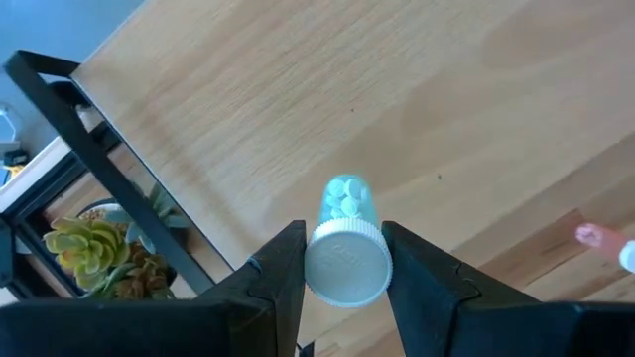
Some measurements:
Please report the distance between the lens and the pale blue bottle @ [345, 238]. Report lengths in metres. Its depth is about 0.088 metres.
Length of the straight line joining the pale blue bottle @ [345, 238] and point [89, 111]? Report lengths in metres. 0.332 metres or so.
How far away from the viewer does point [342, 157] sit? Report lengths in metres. Maybe 0.162 metres.
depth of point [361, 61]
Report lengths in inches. 6.0 inches, roughly.
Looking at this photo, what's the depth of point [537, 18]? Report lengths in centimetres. 14.2 centimetres or so.
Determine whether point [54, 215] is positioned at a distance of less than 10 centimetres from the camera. nope
